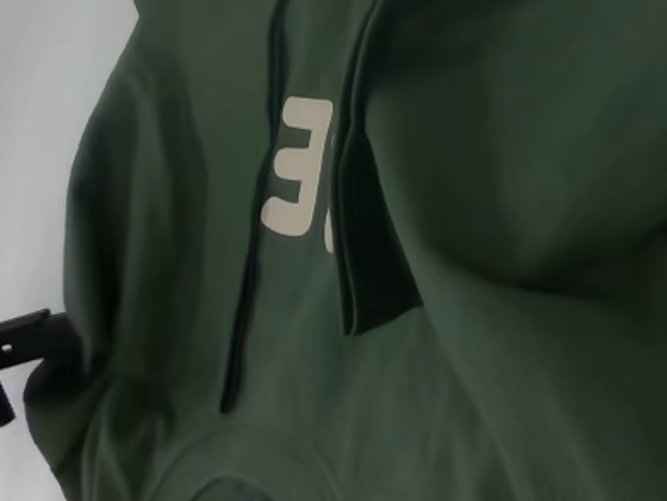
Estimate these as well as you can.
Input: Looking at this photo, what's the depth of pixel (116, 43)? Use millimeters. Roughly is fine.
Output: 589 mm.
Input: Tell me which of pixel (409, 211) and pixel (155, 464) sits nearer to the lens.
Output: Pixel (409, 211).
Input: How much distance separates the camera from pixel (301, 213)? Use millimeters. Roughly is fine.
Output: 388 mm.
